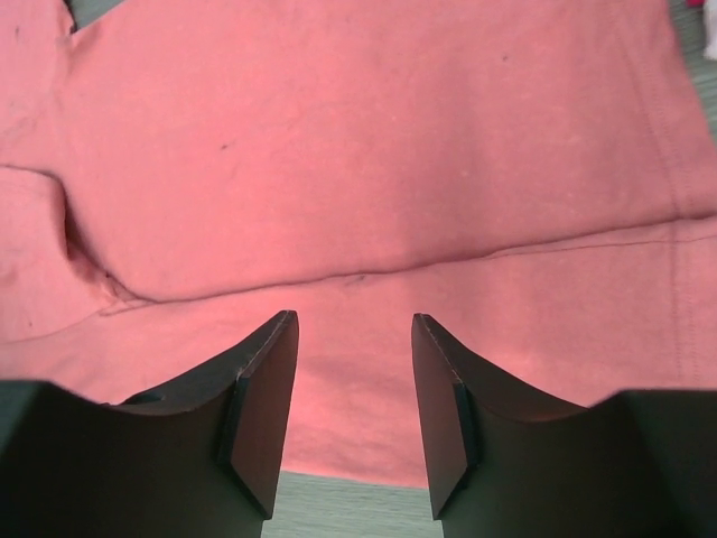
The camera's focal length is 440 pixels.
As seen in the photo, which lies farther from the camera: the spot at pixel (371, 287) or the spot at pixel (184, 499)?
spot at pixel (371, 287)
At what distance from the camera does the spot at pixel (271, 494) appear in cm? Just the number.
10.9
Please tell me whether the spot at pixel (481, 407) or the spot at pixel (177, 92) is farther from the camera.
spot at pixel (177, 92)
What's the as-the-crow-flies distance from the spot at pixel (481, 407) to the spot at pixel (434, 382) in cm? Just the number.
3.6
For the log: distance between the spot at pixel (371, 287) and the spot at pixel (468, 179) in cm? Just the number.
8.4
